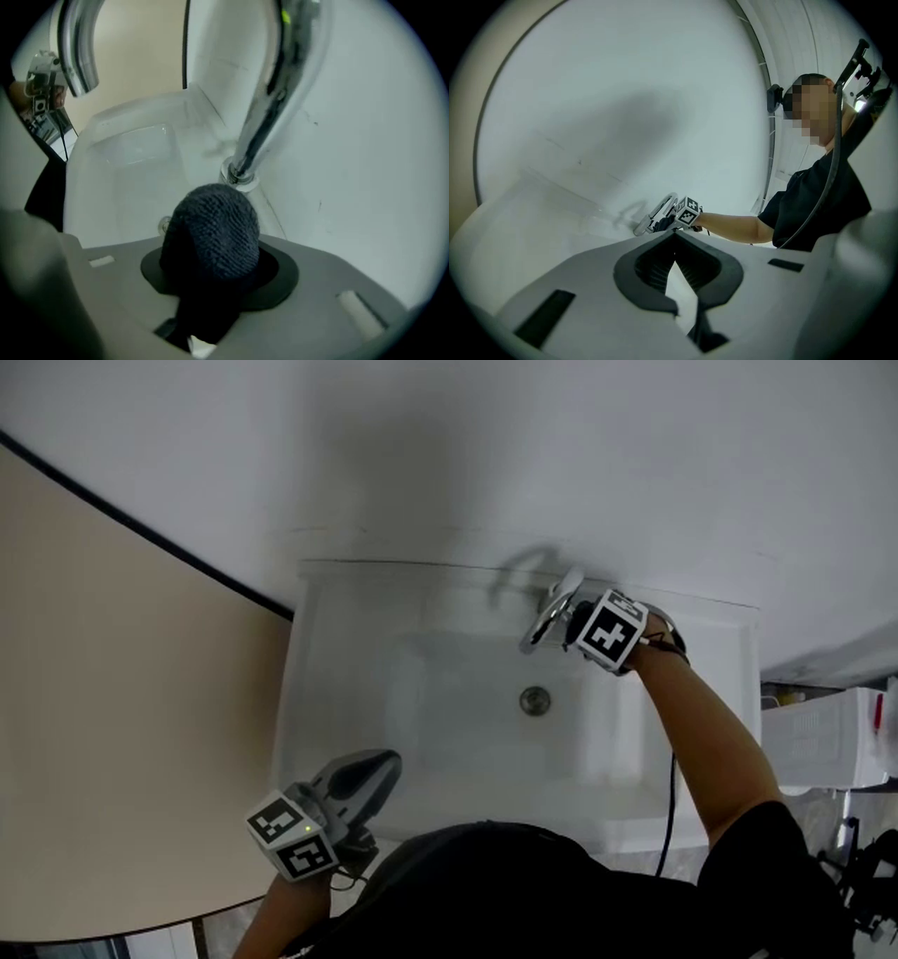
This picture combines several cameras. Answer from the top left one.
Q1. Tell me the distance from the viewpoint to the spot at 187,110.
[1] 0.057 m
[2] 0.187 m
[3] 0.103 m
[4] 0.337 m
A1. [4] 0.337 m

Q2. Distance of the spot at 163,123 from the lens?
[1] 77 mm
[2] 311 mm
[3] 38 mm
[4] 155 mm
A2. [2] 311 mm

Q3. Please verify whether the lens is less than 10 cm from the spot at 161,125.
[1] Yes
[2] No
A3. [2] No

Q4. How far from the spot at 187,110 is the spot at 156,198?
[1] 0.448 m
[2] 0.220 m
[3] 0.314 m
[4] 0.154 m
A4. [3] 0.314 m

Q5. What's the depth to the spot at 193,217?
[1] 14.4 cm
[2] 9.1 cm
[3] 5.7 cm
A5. [3] 5.7 cm

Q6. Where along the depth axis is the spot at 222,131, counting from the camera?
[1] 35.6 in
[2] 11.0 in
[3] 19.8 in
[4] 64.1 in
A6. [2] 11.0 in

